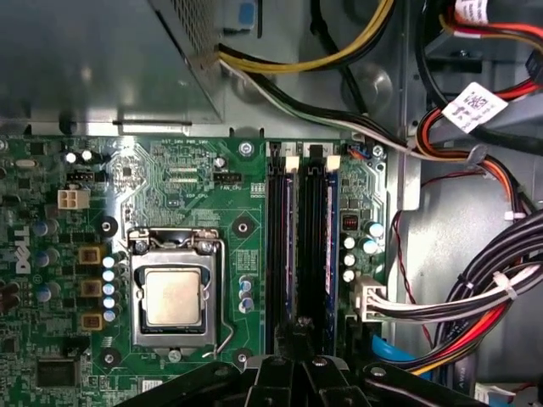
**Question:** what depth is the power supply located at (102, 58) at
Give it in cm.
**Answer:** Roughly 9.4 centimeters.

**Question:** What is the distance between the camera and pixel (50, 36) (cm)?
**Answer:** Roughly 8.0 centimeters.

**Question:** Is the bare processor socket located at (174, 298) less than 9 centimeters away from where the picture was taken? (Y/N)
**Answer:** N.

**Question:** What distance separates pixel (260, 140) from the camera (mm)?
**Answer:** Roughly 185 millimeters.

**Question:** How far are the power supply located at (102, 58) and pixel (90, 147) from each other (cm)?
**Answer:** Roughly 10.1 centimeters.

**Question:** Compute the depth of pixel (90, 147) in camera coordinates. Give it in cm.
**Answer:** Roughly 18.1 centimeters.

